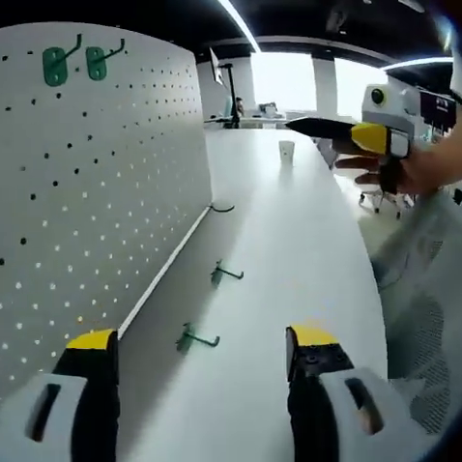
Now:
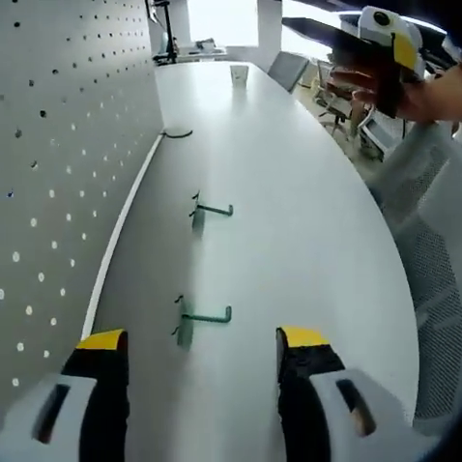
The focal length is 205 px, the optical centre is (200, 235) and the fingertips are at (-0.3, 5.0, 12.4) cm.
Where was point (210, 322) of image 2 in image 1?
[203, 343]
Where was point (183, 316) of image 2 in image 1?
[186, 334]
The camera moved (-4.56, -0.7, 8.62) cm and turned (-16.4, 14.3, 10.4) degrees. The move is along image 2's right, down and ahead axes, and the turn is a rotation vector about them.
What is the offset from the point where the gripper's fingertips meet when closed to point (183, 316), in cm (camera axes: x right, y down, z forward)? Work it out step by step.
Same point in image 1: (186, 334)
Lens distortion: too large to triangulate
Depth by eye ≈ 15.9 cm
Right of the camera ≈ -1.3 cm
Down from the camera ≈ 6.6 cm
From the fingertips = (right, down, depth) − fingertips = (-1.3, 6.6, 15.9) − (-0.3, 5.0, 12.4) = (-1.0, 1.6, 3.5) cm
Between the fingers? no
